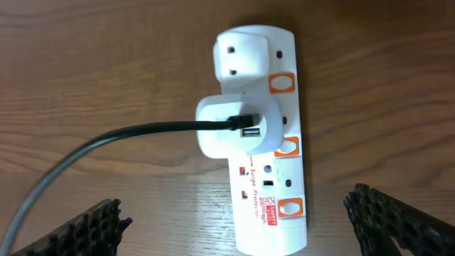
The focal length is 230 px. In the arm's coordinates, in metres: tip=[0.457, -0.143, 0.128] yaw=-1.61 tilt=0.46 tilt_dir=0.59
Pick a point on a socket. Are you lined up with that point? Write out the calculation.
Socket: pixel (266, 142)
Spot straight below the gripper: (261, 159)
Error right in the picture ≈ 0.008 m
Error up in the picture ≈ 0.019 m
Picture right, in the arm's axes = (cos(yaw), sin(yaw)) = (cos(-1.61), sin(-1.61)) = (-0.039, -0.999)
Picture up, in the arm's axes = (-sin(yaw), cos(yaw)) = (0.999, -0.039)
Move = error right × picture right + error up × picture up = 0.008 × (-0.039, -0.999) + 0.019 × (0.999, -0.039) = (0.019, -0.009) m
Target = tip + move = (0.457, -0.143) + (0.019, -0.009) = (0.476, -0.152) m
Distance to move = √(0.019² + (-0.009)²) = 0.021 m
Lined up (within 0.02 m)? 0.021 ≥ 0.02, so no
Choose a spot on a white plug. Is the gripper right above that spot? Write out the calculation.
White plug: pixel (242, 52)
Spot straight below the gripper: (261, 159)
Error right in the picture ≈ -0.017 m
Error up in the picture ≈ 0.090 m
Picture right, in the arm's axes = (cos(yaw), sin(yaw)) = (cos(-1.61), sin(-1.61)) = (-0.039, -0.999)
Picture up, in the arm's axes = (-sin(yaw), cos(yaw)) = (0.999, -0.039)
Move = error right × picture right + error up × picture up = -0.017 × (-0.039, -0.999) + 0.090 × (0.999, -0.039) = (0.091, 0.013) m
Target = tip + move = (0.457, -0.143) + (0.091, 0.013) = (0.548, -0.130) m
Distance to move = √(0.091² + 0.013²) = 0.092 m
Lined up (within 0.02 m)? 0.092 ≥ 0.02, so no
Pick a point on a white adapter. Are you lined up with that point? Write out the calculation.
White adapter: pixel (222, 144)
Spot straight below the gripper: (261, 159)
Error right in the picture ≈ -0.026 m
Error up in the picture ≈ 0.017 m
Picture right, in the arm's axes = (cos(yaw), sin(yaw)) = (cos(-1.61), sin(-1.61)) = (-0.039, -0.999)
Picture up, in the arm's axes = (-sin(yaw), cos(yaw)) = (0.999, -0.039)
Move = error right × picture right + error up × picture up = -0.026 × (-0.039, -0.999) + 0.017 × (0.999, -0.039) = (0.018, 0.025) m
Target = tip + move = (0.457, -0.143) + (0.018, 0.025) = (0.475, -0.118) m
Distance to move = √(0.018² + 0.025²) = 0.031 m
Lined up (within 0.02 m)? 0.031 ≥ 0.02, so no
